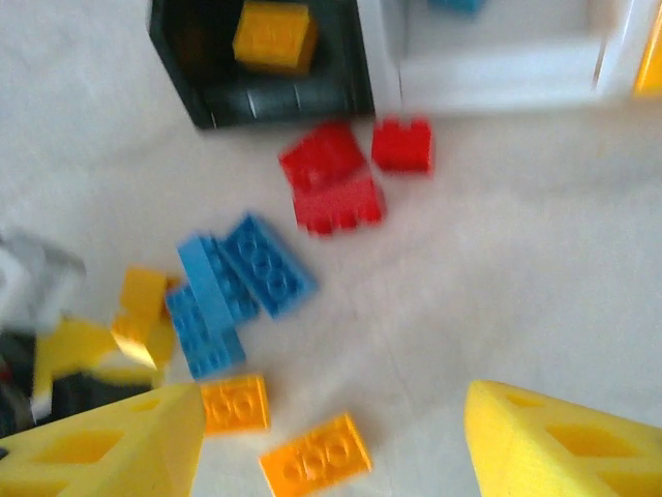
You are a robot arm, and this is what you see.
the yellow brick at 276,33 depth value: 25.9 cm.
wrist-cam TCP alignment to the yellow brick at 276,33: 3.4 cm to the left, then 8.2 cm up.
sideways move to the blue brick at 276,279: 3.3 cm to the left.
jaw tip to the blue lego at 210,352 distance: 18.5 cm.
